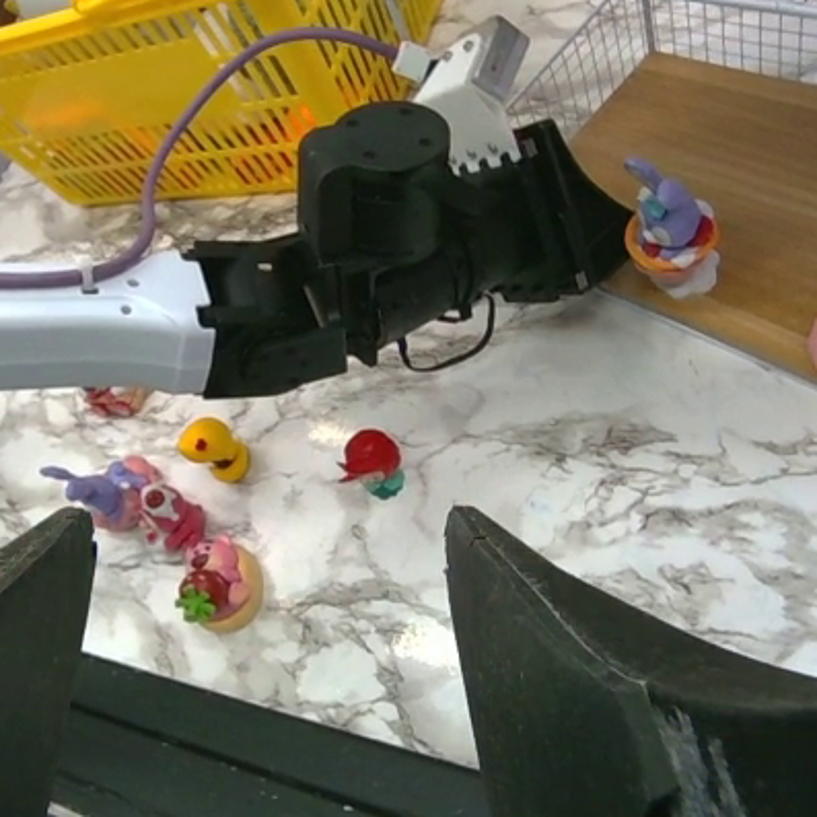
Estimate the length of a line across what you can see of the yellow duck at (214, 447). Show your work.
True size ≈ 5.6 cm
Opposite edges: (186, 428), (247, 469)
Apparent size = √((247 - 186)² + (469 - 428)²) = 73 px
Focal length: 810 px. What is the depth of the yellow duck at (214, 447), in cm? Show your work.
Depth = focal length · true size / apparent size = 810 · 5.6 / 73 = 62.1 cm
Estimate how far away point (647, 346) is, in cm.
50.6
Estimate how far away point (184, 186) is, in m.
0.783
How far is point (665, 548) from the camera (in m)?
0.445
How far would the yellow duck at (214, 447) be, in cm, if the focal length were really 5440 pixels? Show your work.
Depth = focal length · true size / apparent size = 5440 · 5.6 / 73 = 417.3 cm
